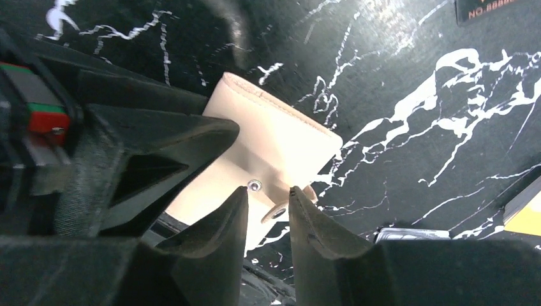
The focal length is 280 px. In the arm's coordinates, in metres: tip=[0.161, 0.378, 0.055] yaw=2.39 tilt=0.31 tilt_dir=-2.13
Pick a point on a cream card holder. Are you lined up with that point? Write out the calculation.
Cream card holder: pixel (284, 146)
Going straight down, the gripper lands at: (269, 171)
Offset right in the image ≈ 0.009 m
Offset up in the image ≈ 0.017 m
Image right, in the arm's axes = (cos(yaw), sin(yaw)) = (cos(2.39), sin(2.39)) = (-0.731, 0.683)
Image up, in the arm's axes = (-sin(yaw), cos(yaw)) = (-0.683, -0.731)
Move = offset right * image right + offset up * image up = 0.009 * (-0.731, 0.683) + 0.017 * (-0.683, -0.731) = (-0.018, -0.006) m
New position = tip + move = (0.161, 0.378) + (-0.018, -0.006) = (0.143, 0.372) m
Distance to move = sqrt((-0.018)^2 + (-0.006)^2) = 0.019 m
Lined up (within 0.02 m)? 0.019 < 0.02, so yes
